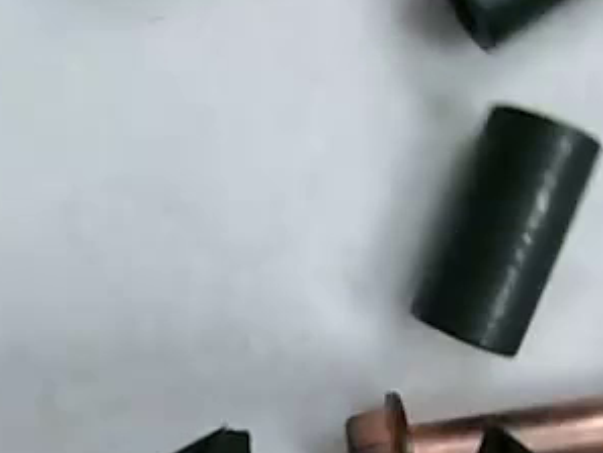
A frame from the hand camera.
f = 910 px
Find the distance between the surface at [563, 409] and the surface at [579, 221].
3.1 cm.
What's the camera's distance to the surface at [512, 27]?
13.7 cm.
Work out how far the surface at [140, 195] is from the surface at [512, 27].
6.5 cm.
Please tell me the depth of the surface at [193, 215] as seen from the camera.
15.5 cm.
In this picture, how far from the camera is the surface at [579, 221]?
15.1 cm.
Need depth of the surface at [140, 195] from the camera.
15.5 cm.
